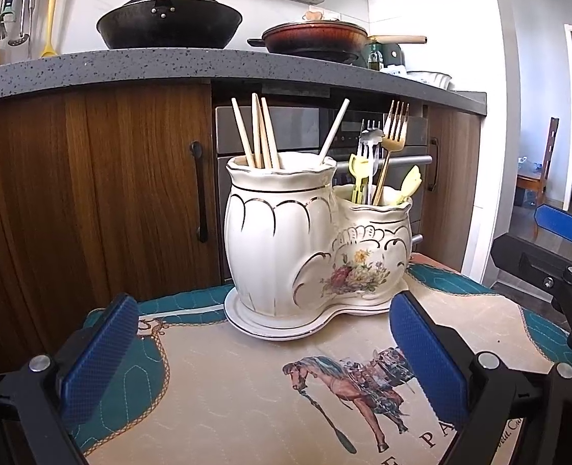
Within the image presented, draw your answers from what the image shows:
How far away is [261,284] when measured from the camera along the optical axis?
0.232 metres

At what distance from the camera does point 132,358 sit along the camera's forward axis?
0.222 meters

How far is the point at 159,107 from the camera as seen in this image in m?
0.384

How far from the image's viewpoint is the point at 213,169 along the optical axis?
45.9 cm

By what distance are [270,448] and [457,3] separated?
1408 millimetres

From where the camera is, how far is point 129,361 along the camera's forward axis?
21.8 centimetres

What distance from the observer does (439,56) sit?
101.3cm

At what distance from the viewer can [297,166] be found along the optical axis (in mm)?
271

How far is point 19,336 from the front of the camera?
34.0 centimetres

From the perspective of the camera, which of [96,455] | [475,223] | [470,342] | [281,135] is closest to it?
[96,455]

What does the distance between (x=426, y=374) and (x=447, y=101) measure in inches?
34.62

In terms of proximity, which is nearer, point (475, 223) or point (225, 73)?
point (225, 73)

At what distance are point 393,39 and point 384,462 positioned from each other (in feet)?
3.378

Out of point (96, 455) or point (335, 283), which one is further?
point (335, 283)

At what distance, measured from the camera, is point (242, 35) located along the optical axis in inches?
36.98

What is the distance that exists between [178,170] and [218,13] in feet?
1.304

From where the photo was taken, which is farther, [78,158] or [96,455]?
[78,158]

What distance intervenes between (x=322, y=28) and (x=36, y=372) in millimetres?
877

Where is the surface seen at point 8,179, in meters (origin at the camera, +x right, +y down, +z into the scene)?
(-0.361, -0.062, 0.288)

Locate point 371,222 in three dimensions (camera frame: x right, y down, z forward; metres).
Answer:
(0.070, -0.007, 0.251)

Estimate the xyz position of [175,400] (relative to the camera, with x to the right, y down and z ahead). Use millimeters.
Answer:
(-76, 122, 193)

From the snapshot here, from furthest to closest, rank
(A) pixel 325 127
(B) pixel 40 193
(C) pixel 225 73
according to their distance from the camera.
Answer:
(A) pixel 325 127 → (C) pixel 225 73 → (B) pixel 40 193

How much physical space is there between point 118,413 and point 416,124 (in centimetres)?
81.9
